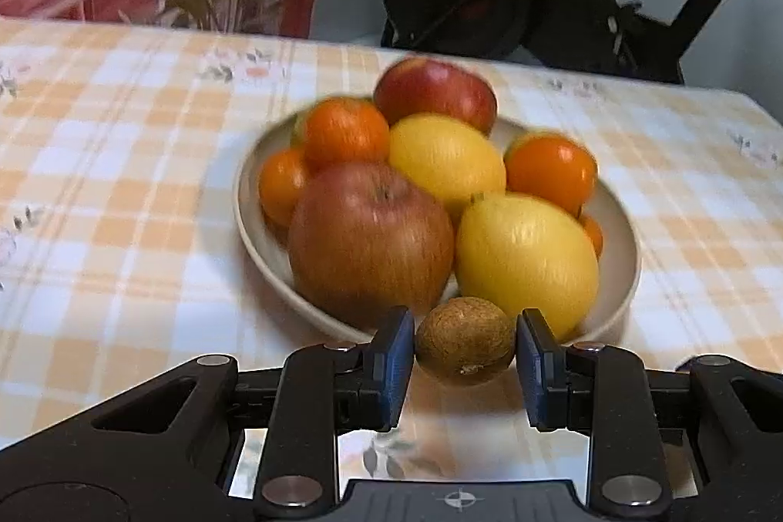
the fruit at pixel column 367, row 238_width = 6.3 cm
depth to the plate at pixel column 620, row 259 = 27.6 cm
